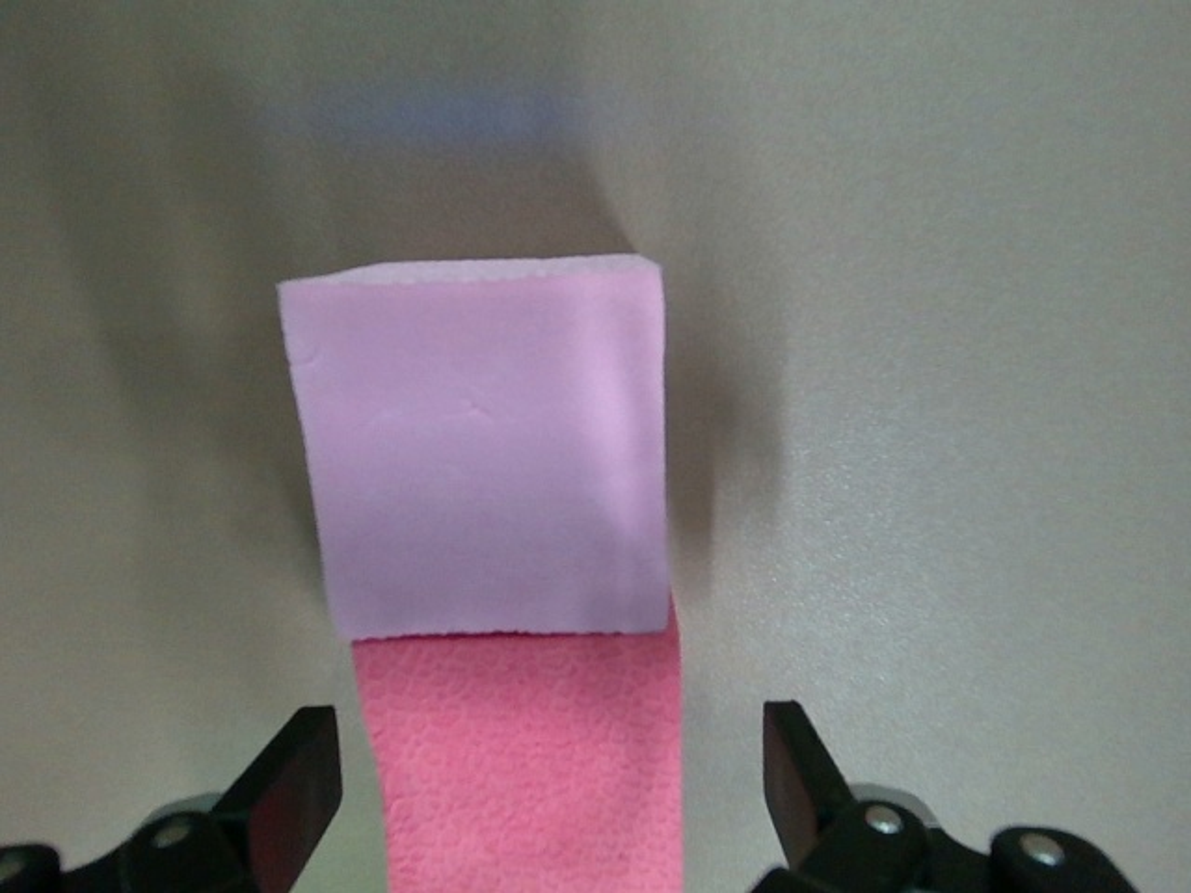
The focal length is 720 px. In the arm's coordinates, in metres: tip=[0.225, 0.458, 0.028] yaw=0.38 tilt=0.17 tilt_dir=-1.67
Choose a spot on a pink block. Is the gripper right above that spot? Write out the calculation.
Pink block: pixel (475, 449)
Where the gripper would land: (552, 711)
Error right in the picture ≈ -0.007 m
Error up in the picture ≈ 0.069 m
Picture right, in the arm's axes = (cos(yaw), sin(yaw)) = (cos(0.38), sin(0.38)) = (0.929, 0.371)
Picture up, in the arm's axes = (-sin(yaw), cos(yaw)) = (-0.371, 0.929)
Move = error right * picture right + error up * picture up = -0.007 * (0.929, 0.371) + 0.069 * (-0.371, 0.929) = (-0.032, 0.062) m
Target = tip + move = (0.225, 0.458) + (-0.032, 0.062) = (0.193, 0.520) m
Length of the move = sqrt((-0.032)^2 + 0.062^2) = 0.070 m
Lined up (within 0.02 m)? 0.070 >= 0.02, so no
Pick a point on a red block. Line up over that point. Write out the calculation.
Red block: pixel (523, 763)
Where the gripper would land: (552, 711)
Error right in the picture ≈ -0.002 m
Error up in the picture ≈ 0.008 m (measured parallel to the ground, though from here the point appears below the landing spot)
Picture right, in the arm's axes = (cos(yaw), sin(yaw)) = (cos(0.38), sin(0.38)) = (0.929, 0.371)
Picture up, in the arm's axes = (-sin(yaw), cos(yaw)) = (-0.371, 0.929)
Move = error right * picture right + error up * picture up = -0.002 * (0.929, 0.371) + 0.008 * (-0.371, 0.929) = (-0.005, 0.007) m
Target = tip + move = (0.225, 0.458) + (-0.005, 0.007) = (0.220, 0.465) m
Length of the move = sqrt((-0.005)^2 + 0.007^2) = 0.009 m
Already lined up (within 0.02 m)? 0.009 < 0.02, so yes
